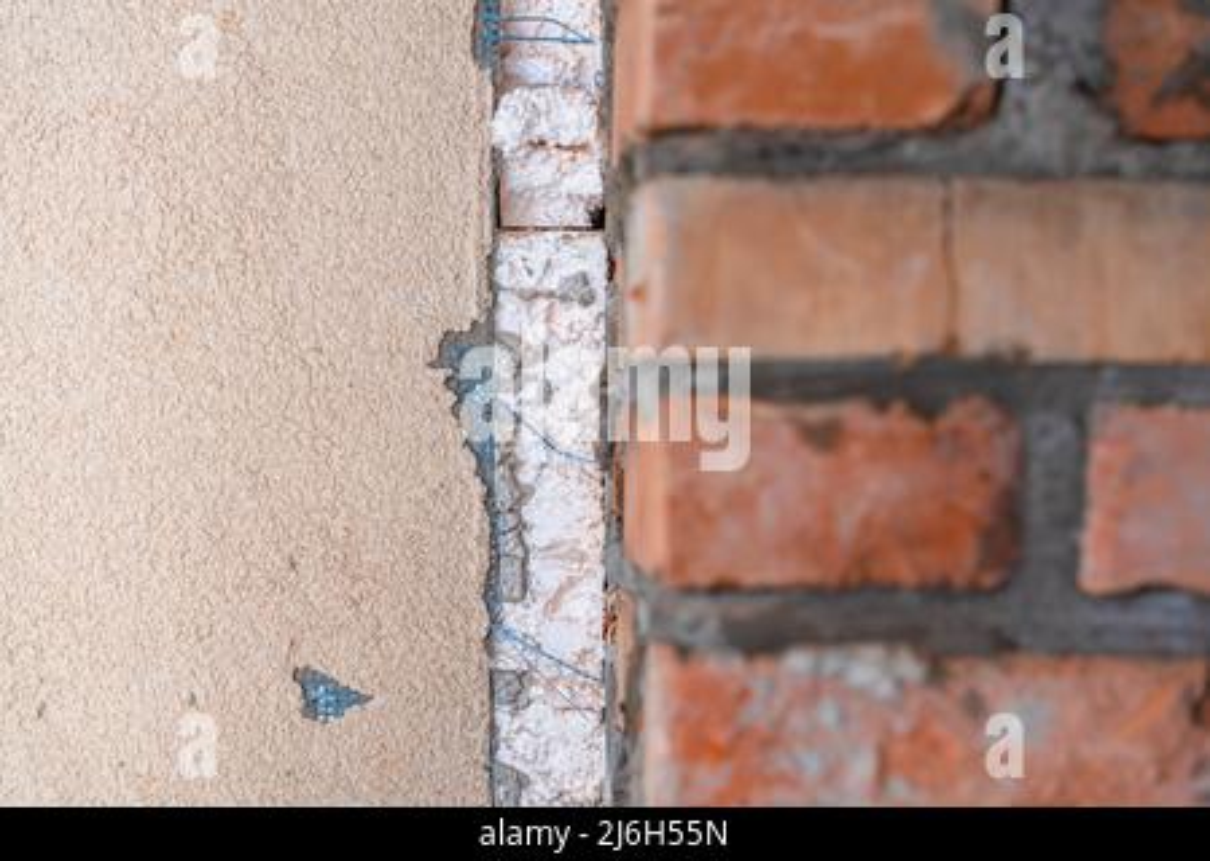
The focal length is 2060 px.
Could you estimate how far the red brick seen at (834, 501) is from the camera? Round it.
66 cm.
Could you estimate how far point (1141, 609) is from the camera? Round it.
66 cm.
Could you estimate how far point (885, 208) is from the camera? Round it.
66 cm.
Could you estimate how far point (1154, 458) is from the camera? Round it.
65 cm.
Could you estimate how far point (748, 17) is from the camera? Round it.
65 cm.
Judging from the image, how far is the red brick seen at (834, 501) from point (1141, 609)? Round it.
10 cm.
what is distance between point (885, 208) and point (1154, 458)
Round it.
12 cm.
